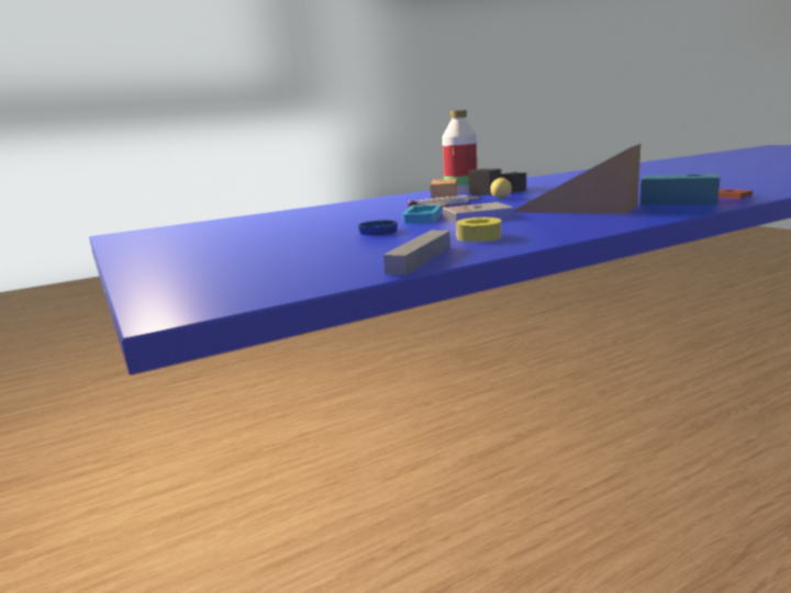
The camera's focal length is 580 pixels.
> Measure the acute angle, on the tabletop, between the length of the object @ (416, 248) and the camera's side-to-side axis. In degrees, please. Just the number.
65
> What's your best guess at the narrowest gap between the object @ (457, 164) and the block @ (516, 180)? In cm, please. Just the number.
5
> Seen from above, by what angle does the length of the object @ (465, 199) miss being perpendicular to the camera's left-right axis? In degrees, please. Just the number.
75
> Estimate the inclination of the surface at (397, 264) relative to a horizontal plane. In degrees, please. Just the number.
90
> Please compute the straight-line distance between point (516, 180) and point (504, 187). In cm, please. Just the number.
10
